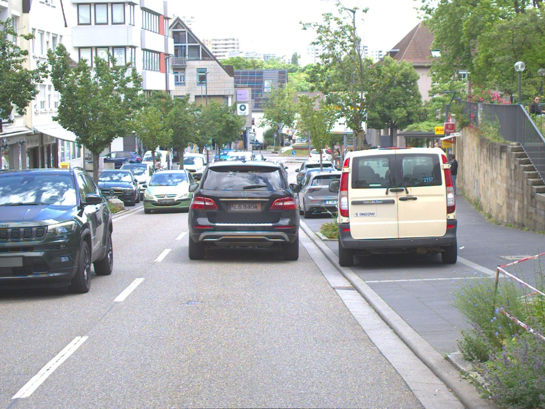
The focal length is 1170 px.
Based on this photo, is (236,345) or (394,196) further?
(394,196)

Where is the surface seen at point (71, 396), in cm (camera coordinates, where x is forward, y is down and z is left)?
(811, 132, 140)

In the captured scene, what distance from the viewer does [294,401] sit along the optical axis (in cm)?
797

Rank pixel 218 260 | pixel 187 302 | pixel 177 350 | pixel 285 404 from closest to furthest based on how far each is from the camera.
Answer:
1. pixel 285 404
2. pixel 177 350
3. pixel 187 302
4. pixel 218 260

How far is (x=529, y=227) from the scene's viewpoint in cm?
2676

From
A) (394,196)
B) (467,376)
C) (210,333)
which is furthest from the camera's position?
(394,196)

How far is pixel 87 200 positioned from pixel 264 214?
3400 mm

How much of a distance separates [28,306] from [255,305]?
2.73m

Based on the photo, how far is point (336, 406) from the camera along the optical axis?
7.84 m

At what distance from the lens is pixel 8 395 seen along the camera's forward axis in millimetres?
8195

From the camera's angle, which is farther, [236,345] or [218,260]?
[218,260]

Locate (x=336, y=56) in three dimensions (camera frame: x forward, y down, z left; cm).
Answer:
(2824, -356, -155)

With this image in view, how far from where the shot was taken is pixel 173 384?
336 inches

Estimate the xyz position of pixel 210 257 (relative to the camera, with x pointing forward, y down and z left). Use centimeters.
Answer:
(1990, 89, 105)

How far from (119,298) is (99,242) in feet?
5.02

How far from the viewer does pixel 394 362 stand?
381 inches

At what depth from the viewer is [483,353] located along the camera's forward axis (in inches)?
363

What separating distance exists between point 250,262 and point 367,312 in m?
6.63

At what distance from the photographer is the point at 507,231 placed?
2606 cm

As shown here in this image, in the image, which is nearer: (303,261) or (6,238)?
(6,238)

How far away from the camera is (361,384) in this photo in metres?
8.68

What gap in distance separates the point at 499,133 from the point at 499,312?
26791 mm

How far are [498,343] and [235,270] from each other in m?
9.34
